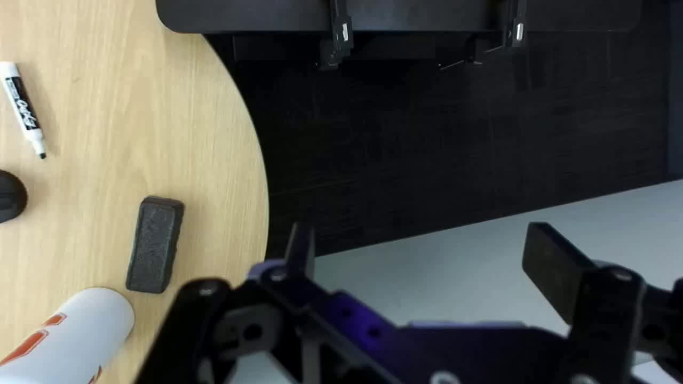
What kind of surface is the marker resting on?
A light wood-grain tabletop.

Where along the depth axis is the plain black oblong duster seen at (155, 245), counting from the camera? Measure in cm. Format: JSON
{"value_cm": 52}

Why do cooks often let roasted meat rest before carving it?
So it keeps more of its juices.

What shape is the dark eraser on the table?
It is a rectangular block with slightly rounded corners.

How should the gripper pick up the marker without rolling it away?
Grip it gently across its middle.

